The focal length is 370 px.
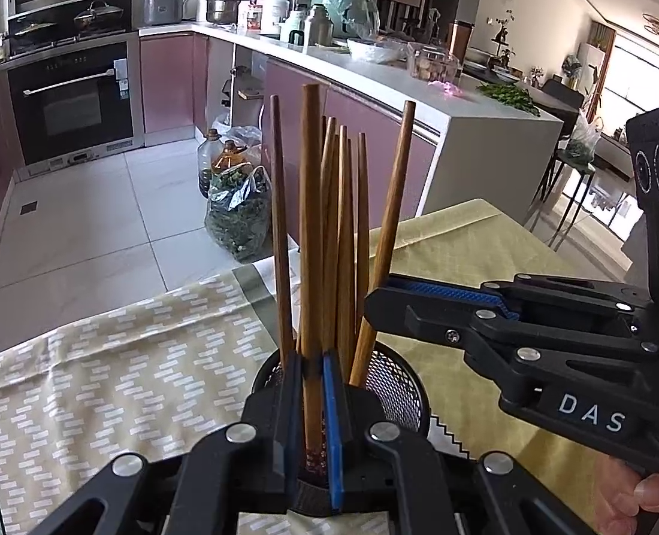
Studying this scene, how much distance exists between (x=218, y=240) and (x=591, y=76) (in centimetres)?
720.6

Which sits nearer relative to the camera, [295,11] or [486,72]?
[295,11]

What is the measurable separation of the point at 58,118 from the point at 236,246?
4.922 ft

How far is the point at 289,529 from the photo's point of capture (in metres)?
0.20

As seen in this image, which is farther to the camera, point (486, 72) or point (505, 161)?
point (486, 72)

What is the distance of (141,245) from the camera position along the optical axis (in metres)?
1.45

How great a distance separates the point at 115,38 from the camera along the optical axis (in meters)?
1.54

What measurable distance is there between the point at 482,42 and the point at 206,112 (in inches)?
146.32

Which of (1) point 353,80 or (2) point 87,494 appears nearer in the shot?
(2) point 87,494

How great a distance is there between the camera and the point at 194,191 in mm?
1797

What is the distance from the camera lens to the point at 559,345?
0.318 feet

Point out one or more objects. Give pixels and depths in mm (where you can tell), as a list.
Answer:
- patterned cloth (97, 395): 235 mm
- black mesh holder (397, 389)
- oven (73, 102): 1630 mm

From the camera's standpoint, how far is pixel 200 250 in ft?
4.83

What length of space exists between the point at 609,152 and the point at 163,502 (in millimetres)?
5063

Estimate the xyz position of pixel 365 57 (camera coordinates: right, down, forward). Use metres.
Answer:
(0.113, -0.623, 0.969)

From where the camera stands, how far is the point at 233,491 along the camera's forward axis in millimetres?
65

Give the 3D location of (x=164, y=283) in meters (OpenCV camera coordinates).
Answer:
(-0.626, 0.061, 1.306)

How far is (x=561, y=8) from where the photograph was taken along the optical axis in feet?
12.87
